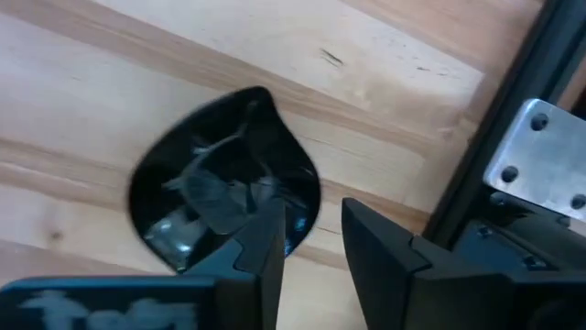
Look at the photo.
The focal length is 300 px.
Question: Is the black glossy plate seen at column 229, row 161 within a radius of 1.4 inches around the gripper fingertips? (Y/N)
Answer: N

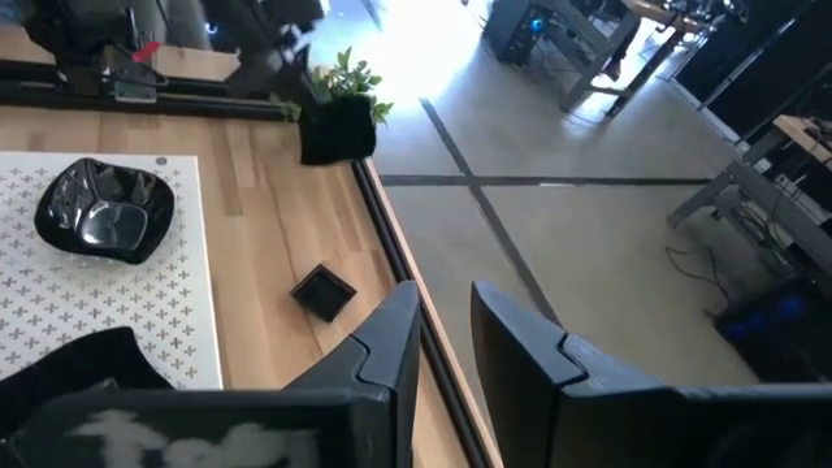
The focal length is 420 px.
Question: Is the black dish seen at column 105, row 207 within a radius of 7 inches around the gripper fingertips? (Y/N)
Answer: N

